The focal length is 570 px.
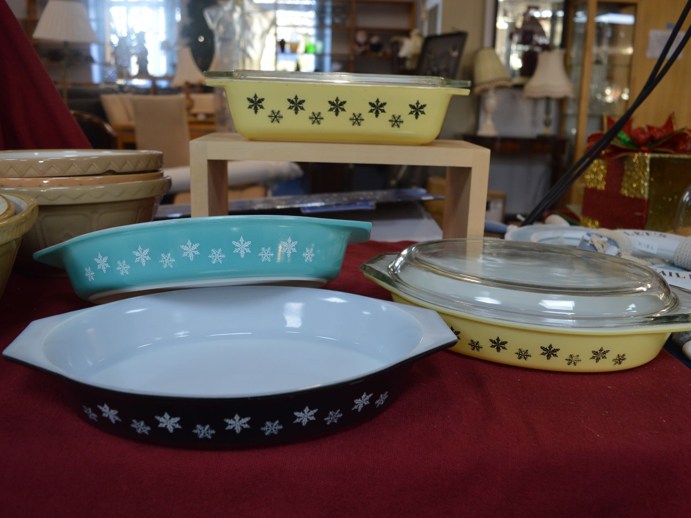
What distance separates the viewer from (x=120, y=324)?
0.39 m

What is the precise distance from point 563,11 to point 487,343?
3.85 meters

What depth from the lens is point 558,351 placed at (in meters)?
0.38

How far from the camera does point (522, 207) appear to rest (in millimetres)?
4015

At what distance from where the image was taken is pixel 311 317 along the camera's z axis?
0.42 m

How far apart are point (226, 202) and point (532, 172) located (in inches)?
141

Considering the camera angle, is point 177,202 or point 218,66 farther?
point 177,202

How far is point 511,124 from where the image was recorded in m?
3.88

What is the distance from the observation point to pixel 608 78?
11.4ft

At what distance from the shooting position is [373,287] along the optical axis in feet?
1.94

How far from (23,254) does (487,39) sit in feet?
11.9

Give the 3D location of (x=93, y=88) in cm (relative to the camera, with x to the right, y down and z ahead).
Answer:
(-215, -146, 490)

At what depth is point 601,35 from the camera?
341cm

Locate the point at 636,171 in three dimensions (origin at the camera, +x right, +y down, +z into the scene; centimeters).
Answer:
(51, -15, 98)

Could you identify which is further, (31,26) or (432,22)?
(31,26)

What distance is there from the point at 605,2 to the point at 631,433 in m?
3.73

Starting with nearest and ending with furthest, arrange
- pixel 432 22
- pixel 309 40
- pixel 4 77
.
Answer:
pixel 4 77 < pixel 432 22 < pixel 309 40

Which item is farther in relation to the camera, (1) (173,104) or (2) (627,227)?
(1) (173,104)

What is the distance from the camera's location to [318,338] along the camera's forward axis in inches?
15.8

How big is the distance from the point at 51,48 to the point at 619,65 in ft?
17.0

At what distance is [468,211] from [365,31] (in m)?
5.08

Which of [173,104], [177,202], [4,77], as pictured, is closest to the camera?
[4,77]

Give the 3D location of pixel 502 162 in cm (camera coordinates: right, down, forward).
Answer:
(109, -68, 392)
